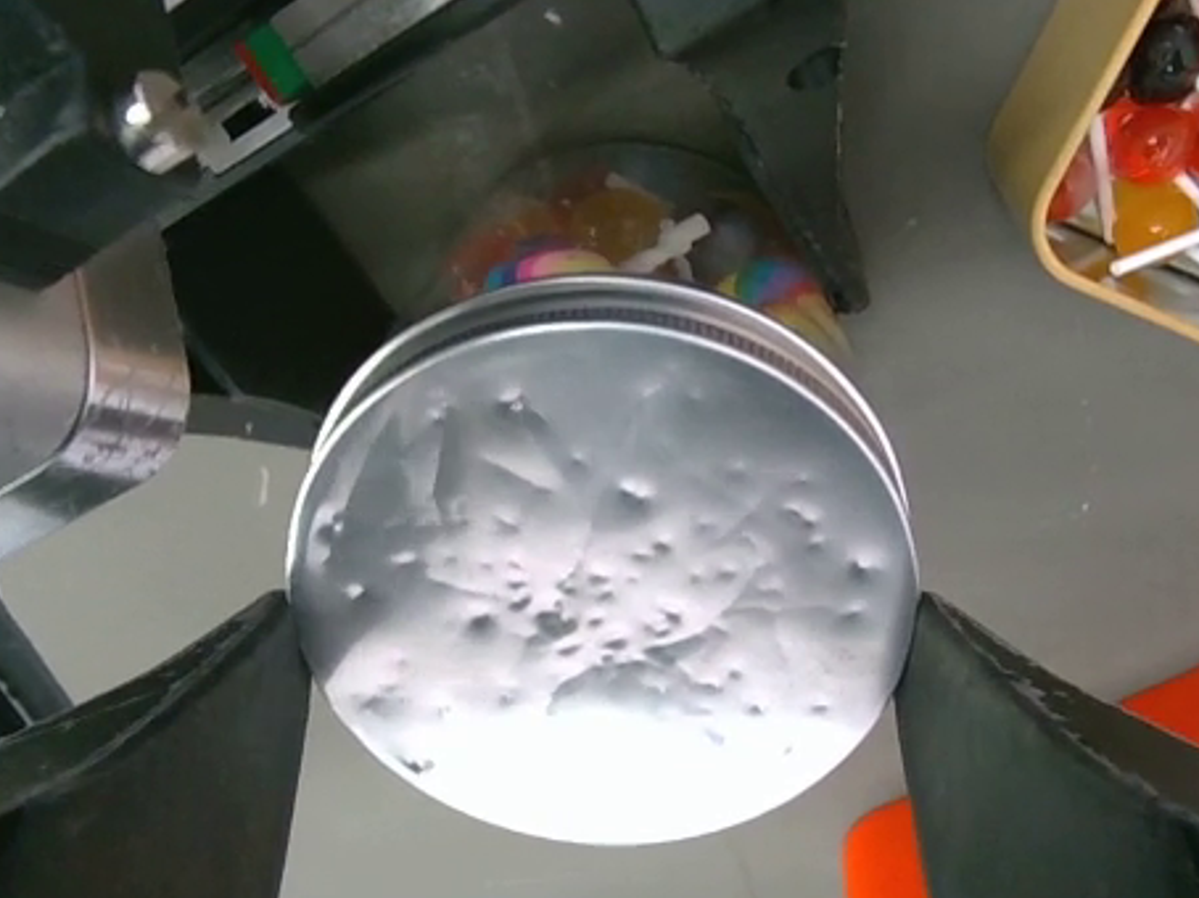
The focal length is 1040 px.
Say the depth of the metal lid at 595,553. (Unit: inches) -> The metal lid at 595,553 has a depth from the camera of 5.1 in.
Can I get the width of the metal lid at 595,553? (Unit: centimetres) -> To grasp the metal lid at 595,553, the gripper must open about 7.9 cm.
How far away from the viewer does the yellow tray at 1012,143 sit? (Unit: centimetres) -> The yellow tray at 1012,143 appears at a camera distance of 17.8 cm.
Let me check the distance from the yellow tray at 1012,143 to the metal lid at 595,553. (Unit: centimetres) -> The real-world distance between the yellow tray at 1012,143 and the metal lid at 595,553 is approximately 10.9 cm.
